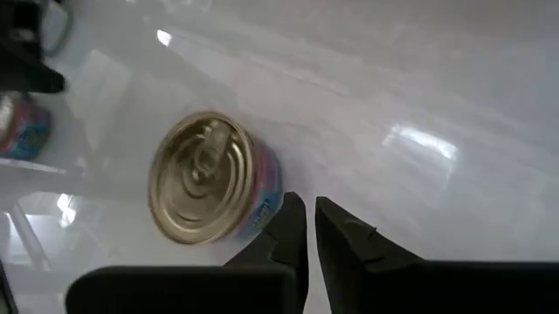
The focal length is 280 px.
<question>Camera distance of the point at (328,101)? In mm, please.</question>
<answer>193 millimeters</answer>
<question>Camera distance of the can located at (208,189)? In mm, please.</question>
<answer>170 millimeters</answer>
<question>Camera distance of the point at (272,84)? In mm, please.</question>
<answer>220 millimeters</answer>
<question>Camera distance of the point at (68,140)? In mm, please.</question>
<answer>352 millimeters</answer>
<question>Camera distance of the point at (248,109)? In mm, please.</question>
<answer>225 millimeters</answer>
